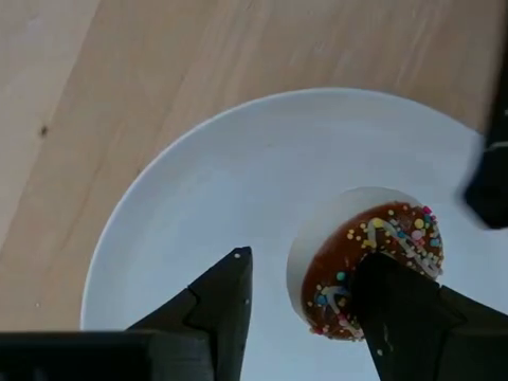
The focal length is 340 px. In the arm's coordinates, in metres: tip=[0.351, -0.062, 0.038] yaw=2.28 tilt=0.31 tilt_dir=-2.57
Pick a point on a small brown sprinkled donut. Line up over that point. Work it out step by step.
Small brown sprinkled donut: at (391, 227)
Going straight down, the gripper lands at: (297, 253)
Offset right in the picture ≈ 0.026 m
Offset up in the picture ≈ 0.009 m
Picture right, in the arm's axes = (cos(yaw), sin(yaw)) = (cos(2.28), sin(2.28)) = (-0.651, 0.759)
Picture up, in the arm's axes = (-sin(yaw), cos(yaw)) = (-0.759, -0.651)
Move = offset right × picture right + offset up × picture up = 0.026 × (-0.651, 0.759) + 0.009 × (-0.759, -0.651) = (-0.024, 0.014) m
New position = tip + move = (0.351, -0.062) + (-0.024, 0.014) = (0.327, -0.048) m
Length of the move = √((-0.024)² + 0.014²) = 0.028 m
Lined up to begin with (within 0.02 m)? 0.028 ≥ 0.02, so no
